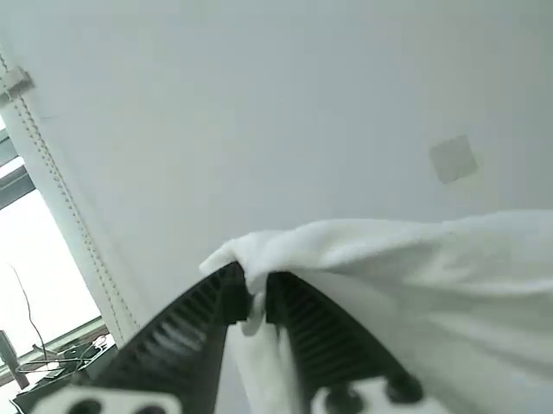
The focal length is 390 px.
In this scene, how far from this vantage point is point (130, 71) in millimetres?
558

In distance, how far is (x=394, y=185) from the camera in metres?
0.58

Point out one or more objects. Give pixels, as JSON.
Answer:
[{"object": "white shirt", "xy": [389, 259]}]

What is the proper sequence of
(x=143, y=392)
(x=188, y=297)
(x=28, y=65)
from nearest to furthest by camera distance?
(x=143, y=392) < (x=188, y=297) < (x=28, y=65)

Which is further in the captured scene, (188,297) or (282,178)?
(282,178)

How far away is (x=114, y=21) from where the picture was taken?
555mm

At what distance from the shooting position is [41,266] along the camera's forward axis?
4.283 feet

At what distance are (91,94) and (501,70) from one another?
597mm

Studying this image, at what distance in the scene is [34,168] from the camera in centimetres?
53.6

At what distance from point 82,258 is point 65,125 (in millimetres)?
188

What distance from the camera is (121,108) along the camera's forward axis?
0.56 metres

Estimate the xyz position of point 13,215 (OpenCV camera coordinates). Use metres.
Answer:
(-0.868, 0.024, 1.300)

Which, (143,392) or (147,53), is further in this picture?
(147,53)

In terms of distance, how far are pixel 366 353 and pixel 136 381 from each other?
0.05m

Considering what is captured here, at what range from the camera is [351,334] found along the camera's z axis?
93 millimetres

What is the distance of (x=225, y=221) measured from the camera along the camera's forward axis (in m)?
0.57

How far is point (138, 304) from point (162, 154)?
0.714ft

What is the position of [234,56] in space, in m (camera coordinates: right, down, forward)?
(-0.058, -0.221, 0.569)
